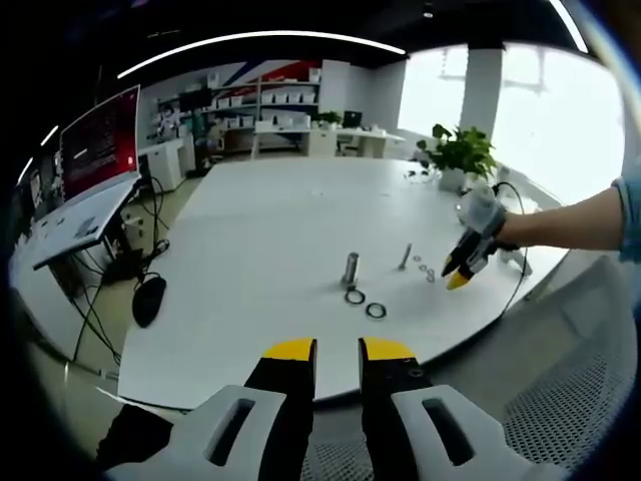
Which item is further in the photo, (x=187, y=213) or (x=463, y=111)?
(x=463, y=111)

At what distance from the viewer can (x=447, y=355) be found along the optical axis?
26.8 cm

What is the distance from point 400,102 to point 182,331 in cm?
506.5

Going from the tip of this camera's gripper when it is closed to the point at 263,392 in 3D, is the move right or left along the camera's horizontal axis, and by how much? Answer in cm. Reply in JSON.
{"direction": "left", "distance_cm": 2.2}

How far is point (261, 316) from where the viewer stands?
0.309m

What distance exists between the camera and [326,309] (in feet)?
1.093

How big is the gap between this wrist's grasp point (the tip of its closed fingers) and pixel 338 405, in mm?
175

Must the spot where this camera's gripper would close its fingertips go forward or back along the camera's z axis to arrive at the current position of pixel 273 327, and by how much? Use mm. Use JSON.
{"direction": "forward", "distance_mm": 170}

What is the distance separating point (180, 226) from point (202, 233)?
0.348 feet

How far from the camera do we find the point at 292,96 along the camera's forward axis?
446.2 cm

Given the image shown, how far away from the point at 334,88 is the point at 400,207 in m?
5.676

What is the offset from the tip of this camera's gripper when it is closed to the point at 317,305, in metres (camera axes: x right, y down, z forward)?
(-0.023, 0.050, 0.215)

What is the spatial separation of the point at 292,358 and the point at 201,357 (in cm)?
24.8

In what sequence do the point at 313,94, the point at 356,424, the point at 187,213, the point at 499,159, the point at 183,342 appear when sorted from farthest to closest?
the point at 313,94 → the point at 499,159 → the point at 187,213 → the point at 183,342 → the point at 356,424

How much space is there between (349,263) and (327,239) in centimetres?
15.2

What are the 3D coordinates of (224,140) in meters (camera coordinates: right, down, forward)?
(-2.842, -2.687, 4.535)

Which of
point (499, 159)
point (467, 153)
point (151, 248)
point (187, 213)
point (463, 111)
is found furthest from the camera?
point (463, 111)

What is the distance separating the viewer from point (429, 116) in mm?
3059

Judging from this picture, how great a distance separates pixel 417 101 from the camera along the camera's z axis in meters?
3.250

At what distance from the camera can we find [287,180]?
0.818 metres

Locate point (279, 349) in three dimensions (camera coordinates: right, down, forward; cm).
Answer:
(-2.7, 5.3, 9.4)

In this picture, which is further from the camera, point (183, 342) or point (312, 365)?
point (183, 342)

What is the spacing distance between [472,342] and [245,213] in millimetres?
626

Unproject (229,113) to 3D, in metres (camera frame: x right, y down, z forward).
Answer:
(-2.715, -3.396, 4.290)

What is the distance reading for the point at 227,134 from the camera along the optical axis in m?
4.499

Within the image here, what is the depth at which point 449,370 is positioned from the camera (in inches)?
9.61

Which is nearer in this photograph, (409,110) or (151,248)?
(151,248)
